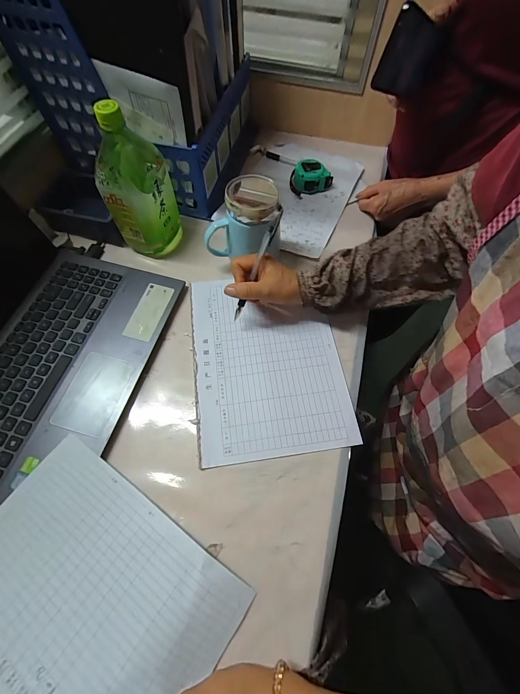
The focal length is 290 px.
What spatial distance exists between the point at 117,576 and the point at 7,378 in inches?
11.47

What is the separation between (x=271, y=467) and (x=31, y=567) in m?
0.28

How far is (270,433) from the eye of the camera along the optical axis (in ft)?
1.26

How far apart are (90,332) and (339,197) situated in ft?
1.68

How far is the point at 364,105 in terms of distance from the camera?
23.25 inches

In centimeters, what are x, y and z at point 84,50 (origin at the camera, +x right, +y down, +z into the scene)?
(-21.8, -36.7, 36.4)

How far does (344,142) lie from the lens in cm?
65.5

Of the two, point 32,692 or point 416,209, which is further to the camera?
point 416,209

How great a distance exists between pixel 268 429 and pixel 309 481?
3.16 inches

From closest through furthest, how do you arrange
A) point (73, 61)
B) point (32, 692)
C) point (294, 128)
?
point (32, 692), point (73, 61), point (294, 128)

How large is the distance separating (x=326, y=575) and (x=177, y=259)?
0.49m

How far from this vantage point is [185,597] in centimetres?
29.9

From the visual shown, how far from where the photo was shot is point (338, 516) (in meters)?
0.34

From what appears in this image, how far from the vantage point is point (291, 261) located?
1.681 ft

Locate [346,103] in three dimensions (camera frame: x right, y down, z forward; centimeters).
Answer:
(17.6, -49.8, 60.0)

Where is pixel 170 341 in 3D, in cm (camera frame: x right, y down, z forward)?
(-13.5, -0.9, 44.2)

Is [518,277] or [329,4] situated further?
[329,4]

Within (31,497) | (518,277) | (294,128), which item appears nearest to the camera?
(518,277)

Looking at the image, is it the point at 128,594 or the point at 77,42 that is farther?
the point at 77,42

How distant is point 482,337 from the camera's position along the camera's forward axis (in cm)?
23.5

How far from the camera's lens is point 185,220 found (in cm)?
54.9

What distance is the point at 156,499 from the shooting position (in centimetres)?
34.4

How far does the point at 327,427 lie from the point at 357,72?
26.80 inches
